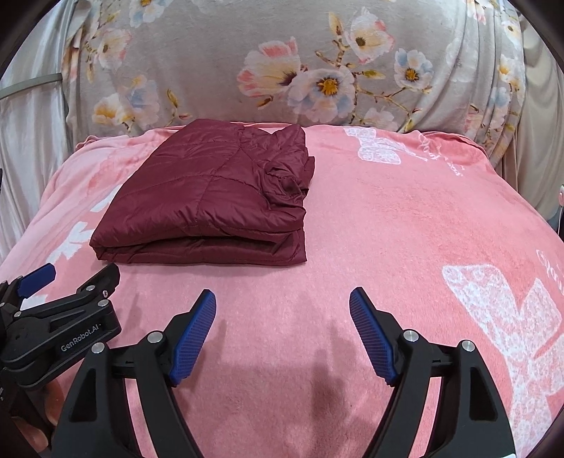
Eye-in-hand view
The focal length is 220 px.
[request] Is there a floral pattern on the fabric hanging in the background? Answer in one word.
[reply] Yes
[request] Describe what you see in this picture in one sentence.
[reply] A folded maroon quilted item lies on a pink cloth with white patterns, with a floral curtain behind it and black gripper fingers with blue tips in the foreground.
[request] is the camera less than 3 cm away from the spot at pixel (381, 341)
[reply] No.
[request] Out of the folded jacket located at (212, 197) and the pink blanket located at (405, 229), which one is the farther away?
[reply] The pink blanket.
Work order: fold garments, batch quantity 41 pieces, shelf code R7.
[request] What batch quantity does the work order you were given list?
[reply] 41 pieces
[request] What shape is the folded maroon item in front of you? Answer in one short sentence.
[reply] It is roughly rectangular, with soft, puffy edges.
